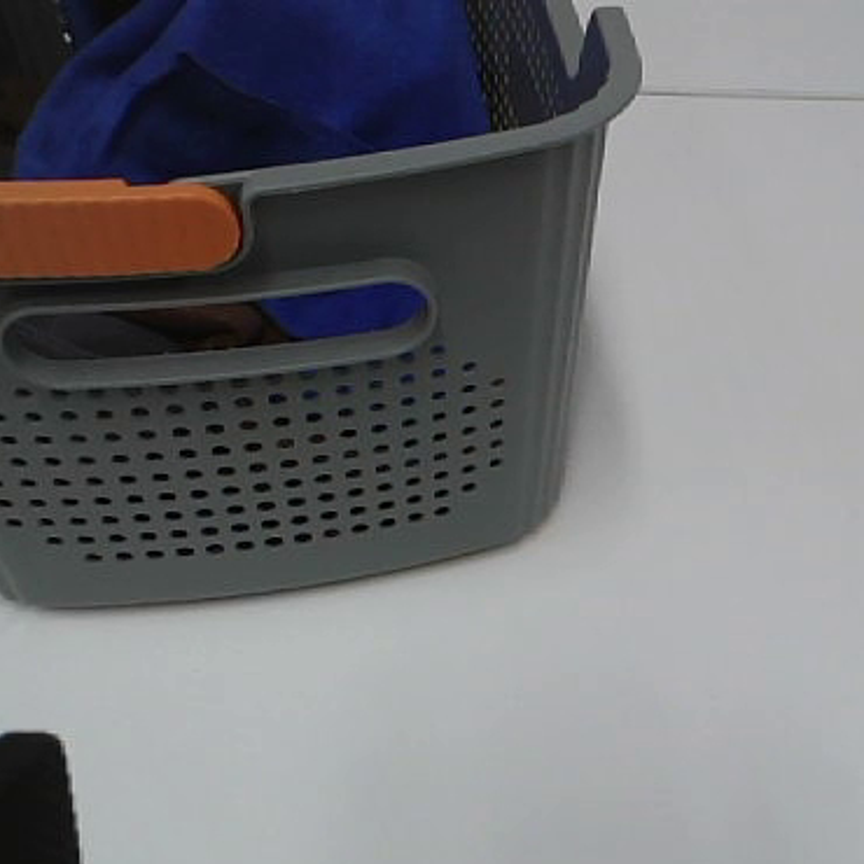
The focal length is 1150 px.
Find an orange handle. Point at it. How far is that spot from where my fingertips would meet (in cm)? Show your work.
Where the fingertips would meet: at (536, 812), depth ≈ 12.1 cm
Orange handle: at (17, 227), depth ≈ 29.3 cm
Forward = object depth - fingertip depth = 29.3 - 12.1 = 17.2 cm
Right of the fingertips ≈ -13.1 cm
Down from the fingertips ≈ -10.3 cm
Total distance = √(forward² + right² + down²) = √(17.2² + (-13.1)² + (-10.3)²) = 23.9 cm
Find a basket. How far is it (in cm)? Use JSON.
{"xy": [262, 465], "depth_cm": 38.6}
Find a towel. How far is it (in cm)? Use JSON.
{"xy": [237, 94], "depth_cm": 45.6}
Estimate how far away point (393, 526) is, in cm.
42.7
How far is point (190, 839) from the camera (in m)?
0.382
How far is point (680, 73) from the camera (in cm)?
72.2
